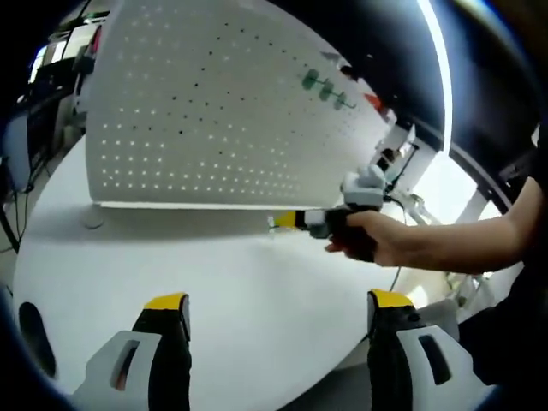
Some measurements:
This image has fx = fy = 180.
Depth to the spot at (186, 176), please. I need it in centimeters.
29.4

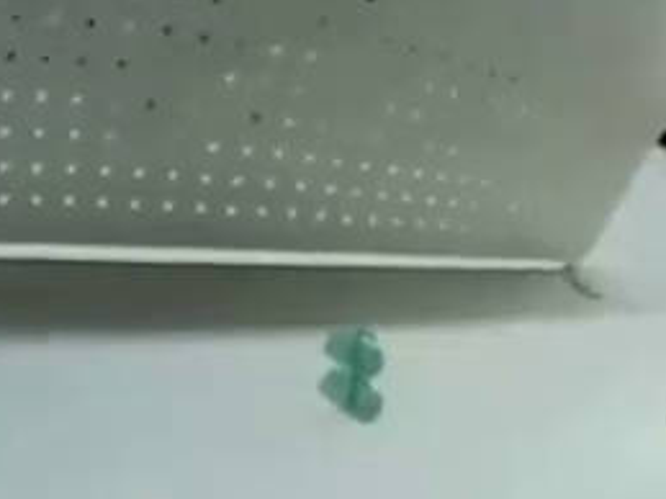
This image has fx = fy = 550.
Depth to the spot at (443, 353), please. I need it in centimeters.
43.5

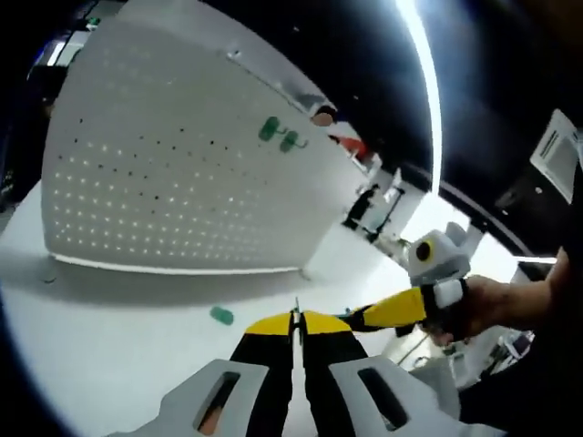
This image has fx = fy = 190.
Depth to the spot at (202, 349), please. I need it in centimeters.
22.3

